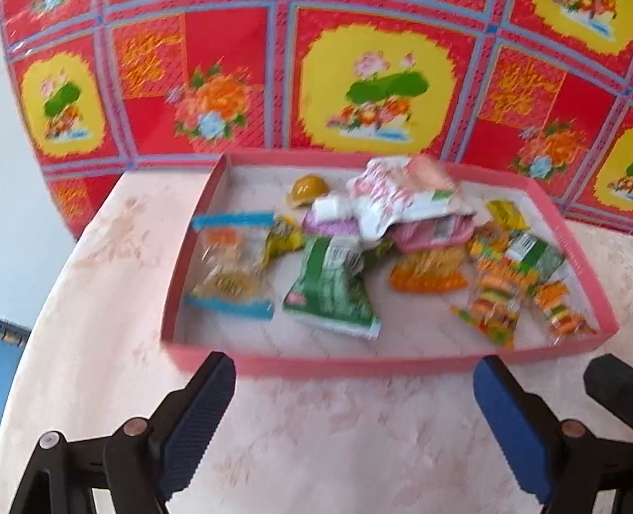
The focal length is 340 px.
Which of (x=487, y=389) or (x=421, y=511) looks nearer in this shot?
(x=487, y=389)

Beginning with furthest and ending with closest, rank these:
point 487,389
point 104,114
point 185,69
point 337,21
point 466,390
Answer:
point 104,114 → point 185,69 → point 337,21 → point 466,390 → point 487,389

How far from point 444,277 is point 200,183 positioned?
20.9 cm

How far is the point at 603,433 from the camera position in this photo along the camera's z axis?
0.133 meters

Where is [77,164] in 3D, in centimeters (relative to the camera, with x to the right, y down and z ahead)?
(-24.9, -9.5, 27.5)

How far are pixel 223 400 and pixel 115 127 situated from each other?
0.266 m

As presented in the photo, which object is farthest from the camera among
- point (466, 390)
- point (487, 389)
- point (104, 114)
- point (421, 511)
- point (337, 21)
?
point (104, 114)

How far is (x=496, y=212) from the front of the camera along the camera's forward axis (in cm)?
25.5

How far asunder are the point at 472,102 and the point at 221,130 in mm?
200

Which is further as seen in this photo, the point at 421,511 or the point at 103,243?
the point at 103,243

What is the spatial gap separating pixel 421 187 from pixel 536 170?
0.498 ft

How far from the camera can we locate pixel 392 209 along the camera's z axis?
18.9 centimetres

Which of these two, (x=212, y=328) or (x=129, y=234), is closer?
(x=212, y=328)

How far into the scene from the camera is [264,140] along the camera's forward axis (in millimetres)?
262

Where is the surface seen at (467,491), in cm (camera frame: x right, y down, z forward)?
(7.1, 11.6, 12.4)

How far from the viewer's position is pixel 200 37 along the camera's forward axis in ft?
0.643

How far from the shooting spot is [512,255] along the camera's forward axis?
0.655 feet

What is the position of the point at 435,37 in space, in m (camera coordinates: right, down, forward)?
(0.078, -0.154, 0.188)

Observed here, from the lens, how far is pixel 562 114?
0.209m

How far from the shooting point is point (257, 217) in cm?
19.9

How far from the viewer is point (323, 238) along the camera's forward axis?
183 millimetres

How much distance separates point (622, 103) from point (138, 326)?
412 mm

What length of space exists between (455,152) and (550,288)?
13.7cm
